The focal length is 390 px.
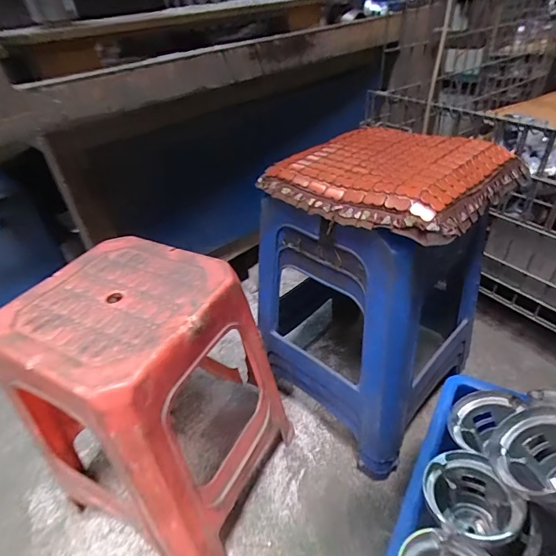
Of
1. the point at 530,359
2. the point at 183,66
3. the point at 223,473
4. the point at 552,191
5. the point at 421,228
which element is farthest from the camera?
the point at 530,359

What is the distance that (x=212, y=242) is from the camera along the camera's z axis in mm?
1016

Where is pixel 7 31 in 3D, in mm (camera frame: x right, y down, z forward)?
(-377, -342, 538)

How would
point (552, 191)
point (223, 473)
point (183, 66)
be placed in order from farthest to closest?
point (552, 191) → point (183, 66) → point (223, 473)

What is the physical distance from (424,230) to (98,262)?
1.485ft

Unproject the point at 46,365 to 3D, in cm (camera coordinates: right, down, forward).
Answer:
(-25.4, 9.6, 42.5)

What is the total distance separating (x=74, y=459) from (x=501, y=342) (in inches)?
36.96

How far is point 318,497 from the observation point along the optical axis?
688mm

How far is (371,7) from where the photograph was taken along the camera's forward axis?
1.068 metres

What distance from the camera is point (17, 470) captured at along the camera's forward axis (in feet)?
2.426

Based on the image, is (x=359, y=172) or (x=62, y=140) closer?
(x=359, y=172)

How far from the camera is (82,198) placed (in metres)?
0.761

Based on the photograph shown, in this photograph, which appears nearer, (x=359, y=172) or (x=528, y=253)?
(x=359, y=172)

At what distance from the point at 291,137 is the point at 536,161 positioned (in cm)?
58.8

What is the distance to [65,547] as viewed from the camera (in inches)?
25.56

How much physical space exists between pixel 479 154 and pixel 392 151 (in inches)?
4.55

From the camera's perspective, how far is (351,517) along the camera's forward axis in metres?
0.660

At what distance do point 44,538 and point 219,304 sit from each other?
0.547 metres

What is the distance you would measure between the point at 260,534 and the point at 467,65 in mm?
1289

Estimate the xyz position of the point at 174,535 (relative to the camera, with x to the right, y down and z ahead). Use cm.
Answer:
(-14.0, 34.7, 52.2)

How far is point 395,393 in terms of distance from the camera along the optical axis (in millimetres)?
593

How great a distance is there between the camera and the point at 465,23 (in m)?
1.035

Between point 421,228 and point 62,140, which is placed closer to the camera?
point 421,228
